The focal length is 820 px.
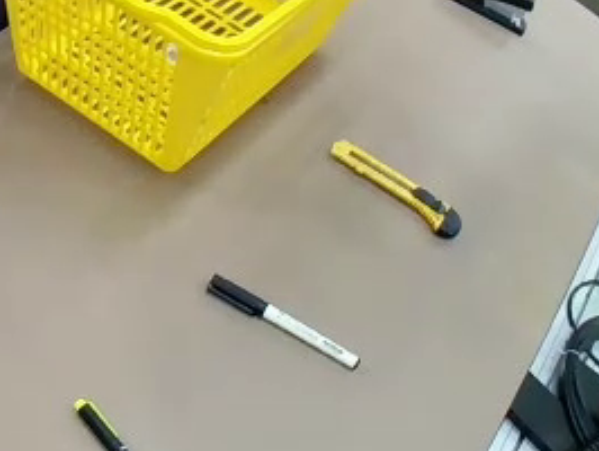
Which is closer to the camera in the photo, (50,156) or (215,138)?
(50,156)

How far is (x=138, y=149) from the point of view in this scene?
69.8 cm

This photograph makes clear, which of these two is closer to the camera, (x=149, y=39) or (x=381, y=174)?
(x=149, y=39)

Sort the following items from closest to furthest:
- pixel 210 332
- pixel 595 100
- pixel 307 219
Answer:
pixel 210 332
pixel 307 219
pixel 595 100

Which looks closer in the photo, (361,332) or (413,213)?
(361,332)

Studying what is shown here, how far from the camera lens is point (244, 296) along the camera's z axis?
0.653 metres

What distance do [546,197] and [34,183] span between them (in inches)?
20.80

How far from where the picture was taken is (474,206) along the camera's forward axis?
0.813 m

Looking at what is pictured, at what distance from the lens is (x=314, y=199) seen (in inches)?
29.50

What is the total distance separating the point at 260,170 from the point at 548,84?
0.447m

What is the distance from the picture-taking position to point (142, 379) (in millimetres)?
589

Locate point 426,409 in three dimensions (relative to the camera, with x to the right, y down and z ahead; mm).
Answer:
(106, 148, 652)

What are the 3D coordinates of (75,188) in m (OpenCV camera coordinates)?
(-0.189, -0.034, 0.675)

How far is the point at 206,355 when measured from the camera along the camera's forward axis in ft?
2.028

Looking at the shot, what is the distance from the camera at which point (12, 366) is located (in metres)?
0.562

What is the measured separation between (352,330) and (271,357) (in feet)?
0.261

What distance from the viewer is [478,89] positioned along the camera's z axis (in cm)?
93.8

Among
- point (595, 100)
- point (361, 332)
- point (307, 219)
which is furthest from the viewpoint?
point (595, 100)

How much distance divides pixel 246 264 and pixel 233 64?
18.5cm

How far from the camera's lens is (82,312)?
1.989 feet

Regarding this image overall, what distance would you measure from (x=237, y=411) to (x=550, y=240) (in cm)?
40.1

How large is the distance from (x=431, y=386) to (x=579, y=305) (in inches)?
16.00

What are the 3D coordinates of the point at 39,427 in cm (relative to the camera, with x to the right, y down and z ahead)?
(-18.3, 14.0, 54.1)
